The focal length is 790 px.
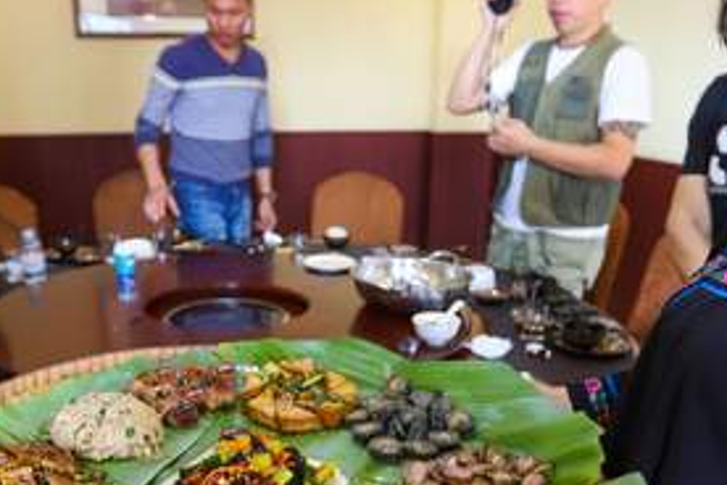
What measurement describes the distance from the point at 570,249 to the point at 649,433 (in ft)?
8.87

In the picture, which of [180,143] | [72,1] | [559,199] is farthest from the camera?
[72,1]

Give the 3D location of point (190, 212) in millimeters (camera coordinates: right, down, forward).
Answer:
(-1211, -188, 5485)

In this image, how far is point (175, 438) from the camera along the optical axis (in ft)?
6.56

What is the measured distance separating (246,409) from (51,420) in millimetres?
517

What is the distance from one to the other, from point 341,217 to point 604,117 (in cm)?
243

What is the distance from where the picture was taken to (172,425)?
204 centimetres

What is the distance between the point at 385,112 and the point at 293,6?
1.21m

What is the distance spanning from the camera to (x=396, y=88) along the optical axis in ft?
24.4

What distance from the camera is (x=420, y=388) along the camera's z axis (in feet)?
7.20

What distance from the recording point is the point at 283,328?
296cm

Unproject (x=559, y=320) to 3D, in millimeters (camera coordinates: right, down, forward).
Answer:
(719, 304, 2981)

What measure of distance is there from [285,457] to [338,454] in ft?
0.79

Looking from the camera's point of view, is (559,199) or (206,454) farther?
(559,199)

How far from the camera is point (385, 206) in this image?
597cm

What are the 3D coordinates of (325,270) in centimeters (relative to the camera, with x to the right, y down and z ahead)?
(-19, 15, 375)

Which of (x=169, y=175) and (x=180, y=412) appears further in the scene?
(x=169, y=175)

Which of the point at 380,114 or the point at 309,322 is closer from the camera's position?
the point at 309,322

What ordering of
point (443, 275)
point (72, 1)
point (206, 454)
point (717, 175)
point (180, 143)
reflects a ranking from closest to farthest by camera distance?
point (206, 454) → point (717, 175) → point (443, 275) → point (180, 143) → point (72, 1)

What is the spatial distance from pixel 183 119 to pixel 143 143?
12.0 inches

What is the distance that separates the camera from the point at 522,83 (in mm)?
4272

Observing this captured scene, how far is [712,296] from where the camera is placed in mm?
1399

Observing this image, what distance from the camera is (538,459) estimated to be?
1.84 m
